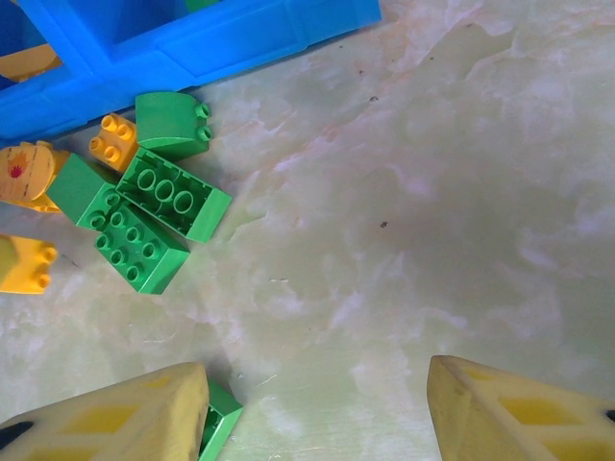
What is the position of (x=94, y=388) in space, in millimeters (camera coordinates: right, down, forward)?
(-133, 97, 228)

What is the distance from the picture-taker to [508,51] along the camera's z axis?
189 mm

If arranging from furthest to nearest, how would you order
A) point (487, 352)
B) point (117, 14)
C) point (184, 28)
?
1. point (117, 14)
2. point (184, 28)
3. point (487, 352)

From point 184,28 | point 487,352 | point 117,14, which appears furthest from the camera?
point 117,14

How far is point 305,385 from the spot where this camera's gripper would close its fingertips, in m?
0.104

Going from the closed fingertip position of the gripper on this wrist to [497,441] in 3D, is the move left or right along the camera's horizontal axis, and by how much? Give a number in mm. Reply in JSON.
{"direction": "right", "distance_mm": 28}

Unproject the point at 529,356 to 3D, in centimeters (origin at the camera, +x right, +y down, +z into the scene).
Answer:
(9.5, 5.4, 16.0)

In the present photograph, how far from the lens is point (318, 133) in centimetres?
21.4

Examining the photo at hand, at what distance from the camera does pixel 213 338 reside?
0.210m

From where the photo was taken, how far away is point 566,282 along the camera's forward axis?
16.1 centimetres

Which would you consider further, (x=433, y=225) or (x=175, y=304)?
(x=175, y=304)

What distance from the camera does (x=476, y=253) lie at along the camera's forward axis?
175 millimetres

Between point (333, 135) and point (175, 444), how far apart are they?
0.563ft

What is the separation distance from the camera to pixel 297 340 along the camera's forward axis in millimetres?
194

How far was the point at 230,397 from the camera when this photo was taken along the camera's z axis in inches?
7.70

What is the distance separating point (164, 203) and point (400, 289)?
0.139 metres

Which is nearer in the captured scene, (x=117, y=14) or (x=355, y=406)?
(x=355, y=406)

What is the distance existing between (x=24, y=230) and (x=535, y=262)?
33.4 centimetres

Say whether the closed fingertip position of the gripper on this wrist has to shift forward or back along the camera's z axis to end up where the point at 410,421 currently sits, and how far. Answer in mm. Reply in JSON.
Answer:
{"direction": "forward", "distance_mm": 77}

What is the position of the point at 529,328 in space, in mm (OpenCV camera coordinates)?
(96, 43, 162)

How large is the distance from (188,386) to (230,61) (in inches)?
7.10

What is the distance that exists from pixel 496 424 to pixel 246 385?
0.526ft

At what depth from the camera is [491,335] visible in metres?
0.166

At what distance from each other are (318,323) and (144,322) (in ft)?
0.363

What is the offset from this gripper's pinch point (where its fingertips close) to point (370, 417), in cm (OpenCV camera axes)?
(2.7, 5.1, 8.3)

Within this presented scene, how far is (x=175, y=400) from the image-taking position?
0.246ft
